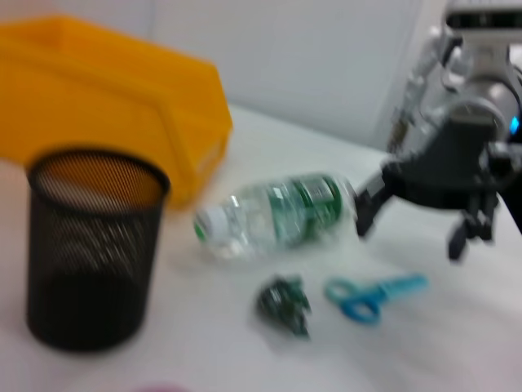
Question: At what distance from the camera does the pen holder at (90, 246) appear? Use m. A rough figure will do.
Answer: 0.28 meters.

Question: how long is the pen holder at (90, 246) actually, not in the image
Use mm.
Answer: 127 millimeters.

